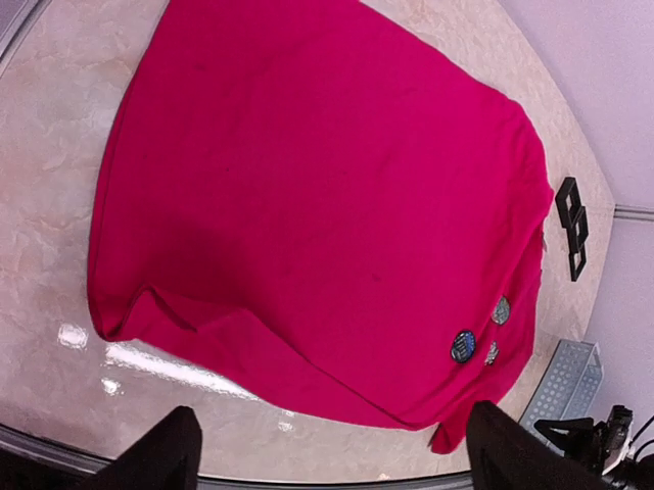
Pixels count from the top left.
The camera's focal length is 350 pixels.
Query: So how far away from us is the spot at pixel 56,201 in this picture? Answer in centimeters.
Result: 20.5 centimeters.
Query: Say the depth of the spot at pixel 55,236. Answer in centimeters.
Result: 20.7 centimeters.
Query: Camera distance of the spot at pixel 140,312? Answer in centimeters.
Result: 23.6 centimeters.
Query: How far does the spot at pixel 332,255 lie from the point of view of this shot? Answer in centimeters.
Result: 31.8 centimeters.
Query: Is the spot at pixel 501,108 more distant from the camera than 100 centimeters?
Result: No.
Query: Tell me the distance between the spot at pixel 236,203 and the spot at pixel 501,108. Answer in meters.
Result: 0.361 meters.
